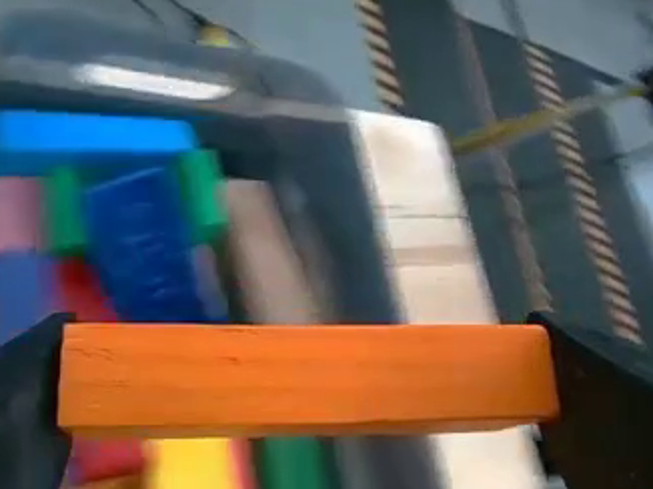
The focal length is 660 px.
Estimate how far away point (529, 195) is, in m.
2.193
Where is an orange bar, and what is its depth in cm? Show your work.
Pixel: (303, 379)
Opposite edges: (59, 380), (555, 380)
Size in the image = 555 - 59 = 496 px
Actual size ~ 7.2 cm
Depth = focal length * actual size / size in the image = 660 * 7.2 / 496 = 9.6 cm
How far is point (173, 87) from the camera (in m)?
0.237
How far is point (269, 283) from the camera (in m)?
0.263
